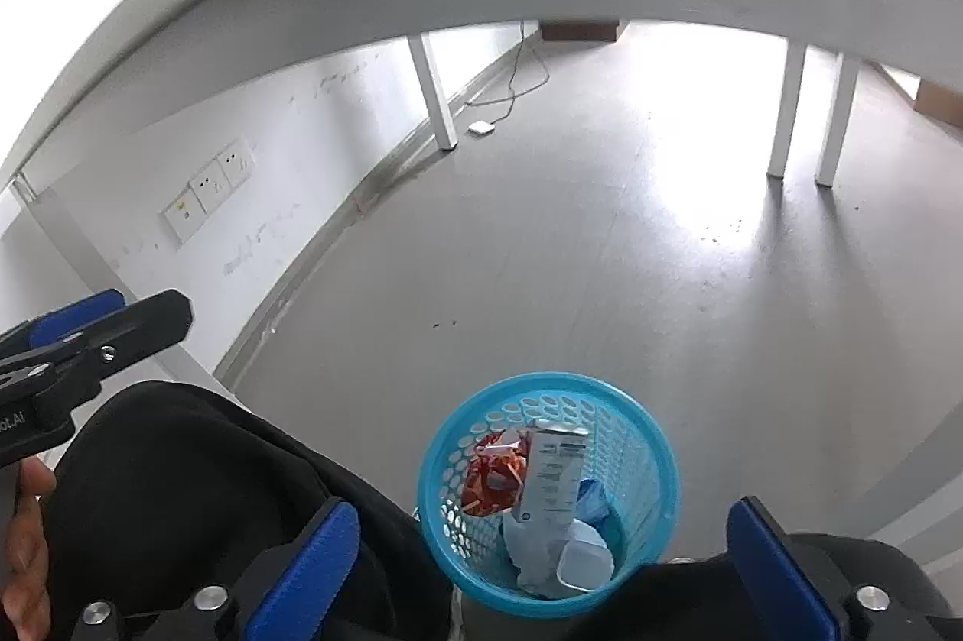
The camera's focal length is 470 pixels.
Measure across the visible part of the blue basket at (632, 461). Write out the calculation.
Actual span: about 26.1 cm
Edges: (442, 568), (649, 415)
Span in pixels = sqrt((649 - 442)^2 + (568 - 415)^2) = 257 px
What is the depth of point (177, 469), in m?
0.202
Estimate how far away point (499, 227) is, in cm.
109.8
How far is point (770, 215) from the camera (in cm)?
102.8
